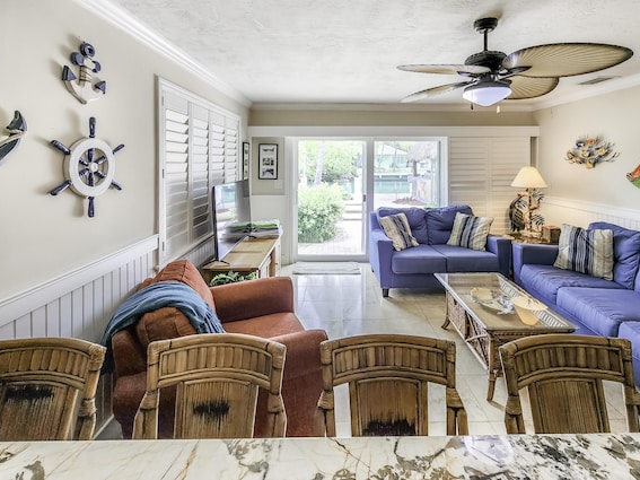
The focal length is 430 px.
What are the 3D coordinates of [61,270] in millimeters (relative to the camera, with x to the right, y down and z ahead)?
(-1179, 139, 2007)

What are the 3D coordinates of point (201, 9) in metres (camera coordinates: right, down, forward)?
(-0.67, -1.31, 2.48)

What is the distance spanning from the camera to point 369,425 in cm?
120

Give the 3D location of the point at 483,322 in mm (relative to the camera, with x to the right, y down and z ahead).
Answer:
(1049, 527, 2720)

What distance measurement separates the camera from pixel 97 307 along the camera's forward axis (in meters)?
2.31

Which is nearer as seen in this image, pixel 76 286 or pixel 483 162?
pixel 76 286

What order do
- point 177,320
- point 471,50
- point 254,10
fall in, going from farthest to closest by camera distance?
1. point 471,50
2. point 254,10
3. point 177,320

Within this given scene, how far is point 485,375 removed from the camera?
2.94 m

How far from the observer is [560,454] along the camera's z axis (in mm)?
908

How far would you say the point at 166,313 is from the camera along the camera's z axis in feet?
5.84

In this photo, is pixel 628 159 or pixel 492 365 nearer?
pixel 492 365

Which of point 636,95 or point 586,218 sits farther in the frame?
point 586,218

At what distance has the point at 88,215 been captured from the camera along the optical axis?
2.20 metres

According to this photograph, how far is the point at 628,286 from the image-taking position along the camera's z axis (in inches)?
141

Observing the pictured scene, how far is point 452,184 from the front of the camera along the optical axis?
20.2 feet

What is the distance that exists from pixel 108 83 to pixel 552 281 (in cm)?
370

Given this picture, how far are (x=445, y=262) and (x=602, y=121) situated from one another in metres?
2.33

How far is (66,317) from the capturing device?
6.71 feet

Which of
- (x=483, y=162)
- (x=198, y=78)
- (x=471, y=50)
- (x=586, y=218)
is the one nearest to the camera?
(x=471, y=50)

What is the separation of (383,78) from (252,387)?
12.5 feet

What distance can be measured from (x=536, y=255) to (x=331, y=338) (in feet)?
7.72

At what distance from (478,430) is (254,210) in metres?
4.70

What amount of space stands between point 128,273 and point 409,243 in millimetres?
3361
